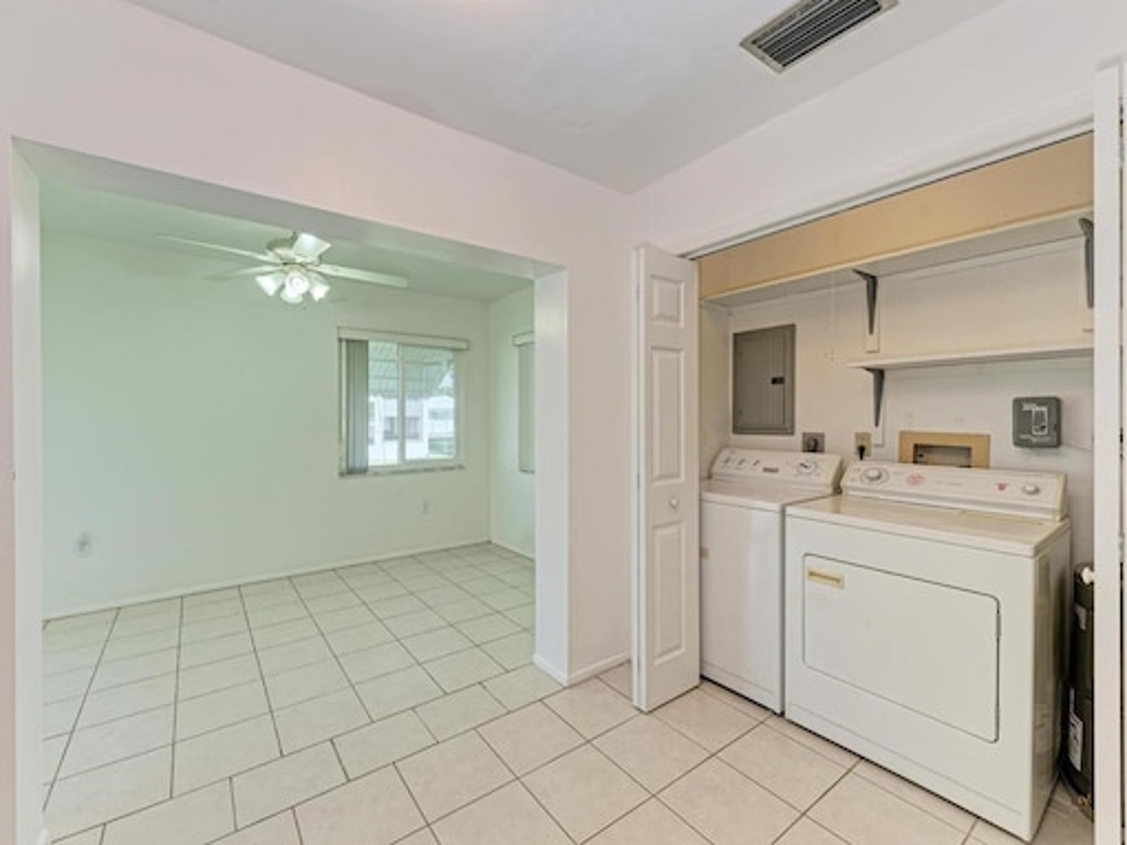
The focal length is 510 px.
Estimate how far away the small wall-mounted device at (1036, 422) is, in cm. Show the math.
Opposite edges: (1036, 396), (1036, 449)
Actual size ≈ 21.6 cm
Size in pixels = 449 - 396 = 53 px
Distance = focal length × actual size / size in pixels = 510 × 21.6 / 53 = 207.8 cm
